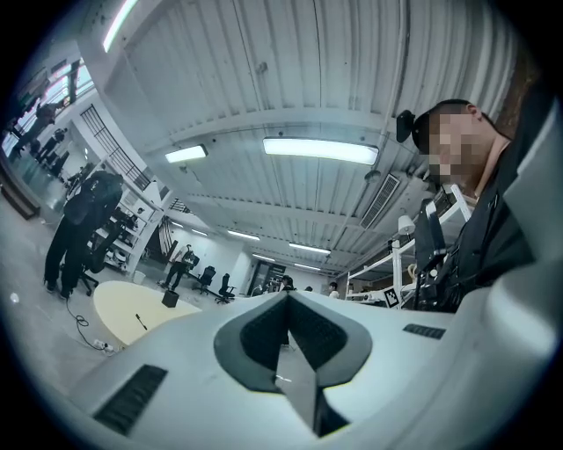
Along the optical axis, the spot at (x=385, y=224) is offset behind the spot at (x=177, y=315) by 1.26 m.
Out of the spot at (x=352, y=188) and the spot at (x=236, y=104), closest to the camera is the spot at (x=236, y=104).
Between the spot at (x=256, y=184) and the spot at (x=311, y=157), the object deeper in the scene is the spot at (x=256, y=184).
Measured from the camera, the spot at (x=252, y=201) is 3.10 m away.
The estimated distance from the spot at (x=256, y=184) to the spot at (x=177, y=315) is 2.35 m.
